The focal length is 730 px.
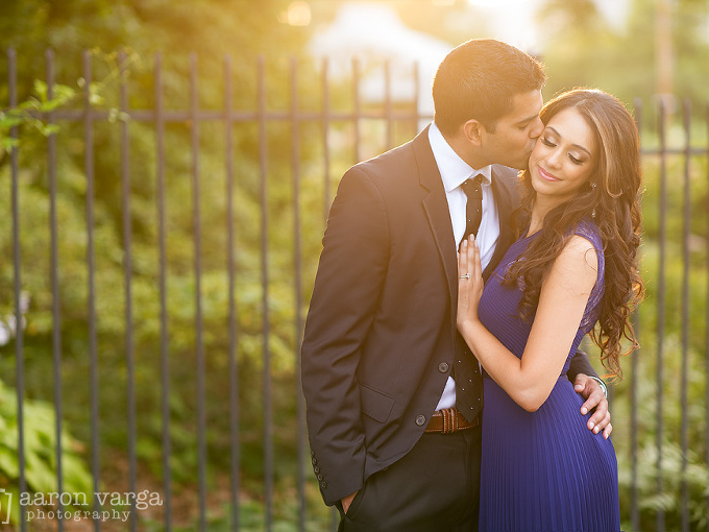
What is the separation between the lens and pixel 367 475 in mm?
2274

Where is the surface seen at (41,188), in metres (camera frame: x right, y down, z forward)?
(-2.83, -0.70, 6.57)

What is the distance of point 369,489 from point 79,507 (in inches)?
136

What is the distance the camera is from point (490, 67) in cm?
225

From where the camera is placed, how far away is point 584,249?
7.25 ft

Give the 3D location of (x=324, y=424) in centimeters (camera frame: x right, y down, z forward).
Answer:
(-9, 49, 227)

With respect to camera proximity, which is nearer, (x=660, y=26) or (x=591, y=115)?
(x=591, y=115)

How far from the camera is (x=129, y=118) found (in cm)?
365

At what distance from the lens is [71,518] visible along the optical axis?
186 inches

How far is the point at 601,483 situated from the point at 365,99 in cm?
900

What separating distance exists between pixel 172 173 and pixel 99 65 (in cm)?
117

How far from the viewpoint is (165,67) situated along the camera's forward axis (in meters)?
6.76

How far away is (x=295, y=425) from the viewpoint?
6701 millimetres

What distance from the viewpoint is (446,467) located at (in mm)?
2365

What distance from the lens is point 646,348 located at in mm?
6679

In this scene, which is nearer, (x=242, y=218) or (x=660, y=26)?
(x=242, y=218)

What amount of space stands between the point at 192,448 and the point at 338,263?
4.50 metres

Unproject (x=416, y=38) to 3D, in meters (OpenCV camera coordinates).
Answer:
(0.95, -3.49, 11.19)

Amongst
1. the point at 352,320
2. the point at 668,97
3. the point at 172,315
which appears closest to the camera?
the point at 352,320

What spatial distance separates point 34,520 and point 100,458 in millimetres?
2038

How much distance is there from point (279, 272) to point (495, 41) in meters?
4.90

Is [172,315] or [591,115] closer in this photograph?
[591,115]

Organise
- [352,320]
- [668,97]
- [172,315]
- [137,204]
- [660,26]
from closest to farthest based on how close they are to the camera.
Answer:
1. [352,320]
2. [172,315]
3. [137,204]
4. [668,97]
5. [660,26]
